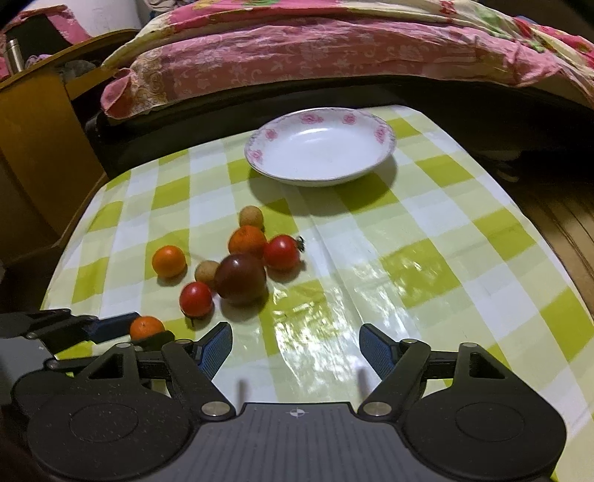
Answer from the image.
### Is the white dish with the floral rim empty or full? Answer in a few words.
It is empty.

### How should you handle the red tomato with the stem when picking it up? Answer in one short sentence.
Grip it gently around its sides so you don't squash it.

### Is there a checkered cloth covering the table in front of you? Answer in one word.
Yes

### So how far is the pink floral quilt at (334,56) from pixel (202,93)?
0.215 m

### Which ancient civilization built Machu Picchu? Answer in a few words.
The Inca civilization

